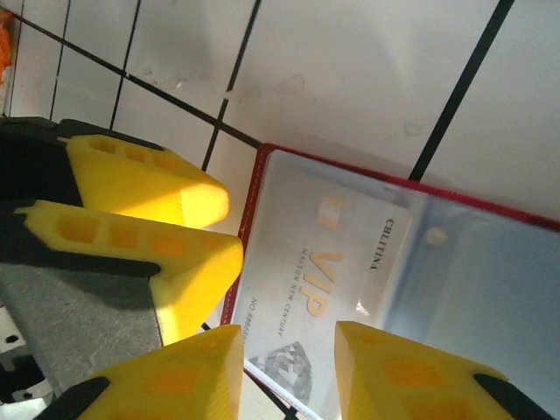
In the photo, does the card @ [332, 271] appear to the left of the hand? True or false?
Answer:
false
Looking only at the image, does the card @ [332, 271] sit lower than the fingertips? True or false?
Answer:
false
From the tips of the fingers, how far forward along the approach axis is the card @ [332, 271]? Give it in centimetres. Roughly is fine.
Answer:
around 3cm
